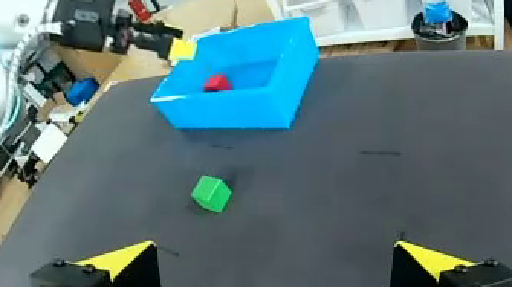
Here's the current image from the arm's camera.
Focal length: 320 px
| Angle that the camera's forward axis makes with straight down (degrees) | 49 deg |
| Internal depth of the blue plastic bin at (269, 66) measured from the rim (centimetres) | 6.9 cm |
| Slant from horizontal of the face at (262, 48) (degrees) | 85 deg |
